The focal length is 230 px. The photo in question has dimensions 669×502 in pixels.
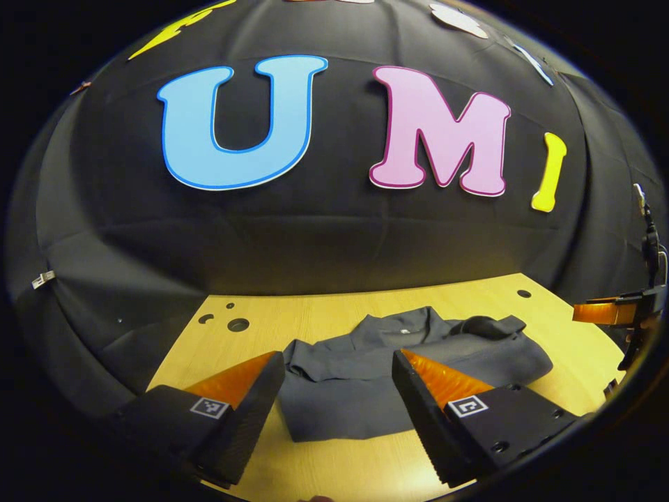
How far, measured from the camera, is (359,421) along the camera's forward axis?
21.5 centimetres

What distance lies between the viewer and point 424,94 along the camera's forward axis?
31.0 centimetres

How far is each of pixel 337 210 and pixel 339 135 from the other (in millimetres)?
168

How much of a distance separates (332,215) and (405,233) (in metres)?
0.171

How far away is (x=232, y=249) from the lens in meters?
0.457

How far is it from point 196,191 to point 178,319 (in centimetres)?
40.3

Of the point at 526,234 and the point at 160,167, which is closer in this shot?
the point at 160,167

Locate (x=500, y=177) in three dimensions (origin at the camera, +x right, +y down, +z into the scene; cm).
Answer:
(40.7, -20.9, 40.8)

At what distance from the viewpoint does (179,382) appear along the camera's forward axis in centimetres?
26.0

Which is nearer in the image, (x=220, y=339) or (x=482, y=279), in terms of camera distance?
(x=220, y=339)

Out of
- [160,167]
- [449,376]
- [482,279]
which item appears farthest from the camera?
[482,279]

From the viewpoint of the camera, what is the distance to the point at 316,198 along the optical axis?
41.6 centimetres

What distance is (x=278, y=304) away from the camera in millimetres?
532

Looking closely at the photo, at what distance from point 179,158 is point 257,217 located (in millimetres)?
221

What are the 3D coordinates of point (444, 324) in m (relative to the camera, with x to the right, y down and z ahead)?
(0.242, 0.182, 0.421)

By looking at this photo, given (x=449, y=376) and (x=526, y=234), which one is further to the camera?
(x=526, y=234)

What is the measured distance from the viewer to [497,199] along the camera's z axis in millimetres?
445

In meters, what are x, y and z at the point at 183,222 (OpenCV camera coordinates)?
(-0.323, -0.072, 0.395)

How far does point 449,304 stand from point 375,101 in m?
0.556

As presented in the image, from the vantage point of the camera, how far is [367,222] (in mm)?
456

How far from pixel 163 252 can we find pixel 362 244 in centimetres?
47.7

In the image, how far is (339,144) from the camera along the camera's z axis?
0.365 meters

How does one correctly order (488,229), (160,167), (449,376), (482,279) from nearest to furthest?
(449,376) < (160,167) < (488,229) < (482,279)
